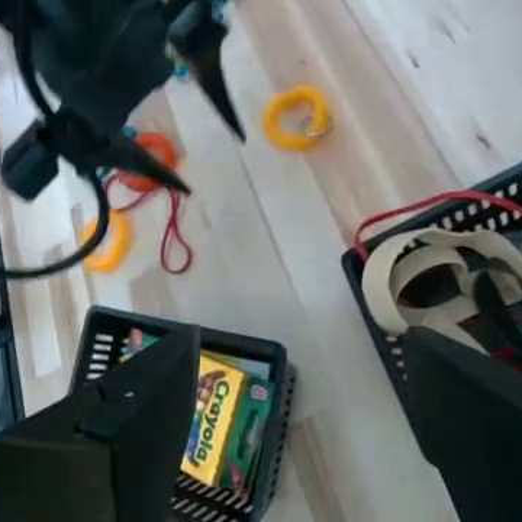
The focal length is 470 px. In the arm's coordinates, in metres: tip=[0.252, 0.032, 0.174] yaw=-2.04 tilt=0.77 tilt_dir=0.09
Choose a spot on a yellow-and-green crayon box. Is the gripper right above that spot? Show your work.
Yellow-and-green crayon box: at (218, 425)
Where the gripper would land: (428, 373)
Gap right in the image ~ -0.119 m
Gap up in the image ~ -0.030 m
Image right, in the arm's axes = (cos(yaw), sin(yaw)) = (cos(-2.04), sin(-2.04)) = (-0.452, -0.892)
Image up, in the arm's axes = (-sin(yaw), cos(yaw)) = (0.892, -0.452)
Move = gap right * image right + gap up * image up = -0.119 * (-0.452, -0.892) + (-0.030) * (0.892, -0.452) = (0.027, 0.120) m
New position = tip + move = (0.252, 0.032) + (0.027, 0.120) = (0.279, 0.152) m
Length of the move = sqrt(0.027**2 + 0.120**2) = 0.123 m
Lined up (within 0.02 m)? 0.123 >= 0.02, so no
